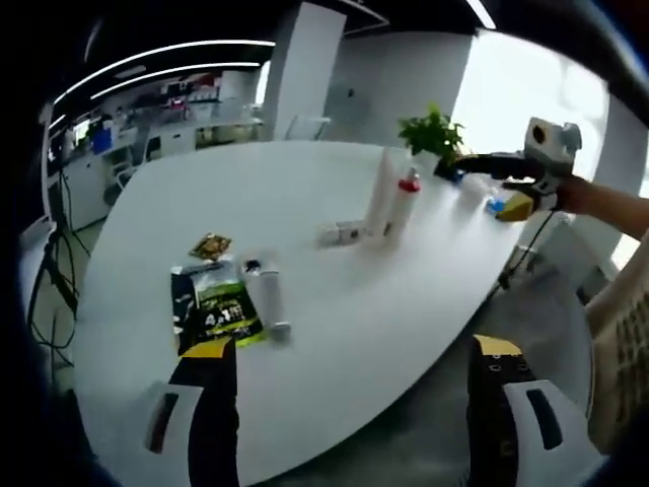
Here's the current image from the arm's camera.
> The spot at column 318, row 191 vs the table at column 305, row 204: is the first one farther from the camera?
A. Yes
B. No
A
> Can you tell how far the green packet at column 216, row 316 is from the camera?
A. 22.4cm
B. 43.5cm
A
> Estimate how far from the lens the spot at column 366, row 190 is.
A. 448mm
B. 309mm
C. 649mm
C
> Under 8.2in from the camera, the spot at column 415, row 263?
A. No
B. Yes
A
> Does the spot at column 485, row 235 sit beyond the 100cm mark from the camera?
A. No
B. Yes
A
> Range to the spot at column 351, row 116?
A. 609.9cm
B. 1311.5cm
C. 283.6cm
C
